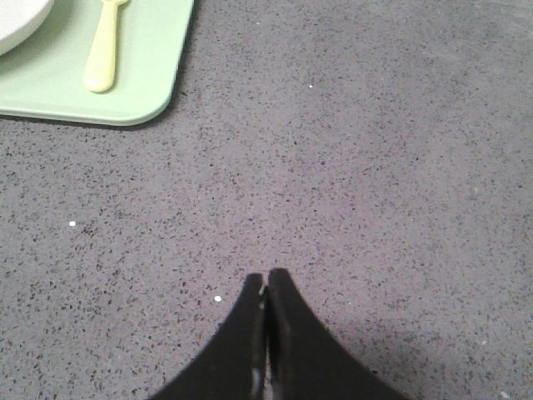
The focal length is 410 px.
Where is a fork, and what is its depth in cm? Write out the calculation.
Position in the image: (103, 46)
Edges: (92, 42), (117, 47)
Apparent size = sqrt((117 - 92)^2 + (47 - 42)^2) = 25 px
Physical size: about 2.0 cm
Distance from the camera = focal length * physical size / apparent size = 410 * 2.0 / 25 = 32.8 cm
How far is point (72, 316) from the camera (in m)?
0.23
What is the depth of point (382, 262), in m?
0.27
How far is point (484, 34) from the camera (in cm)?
40.5
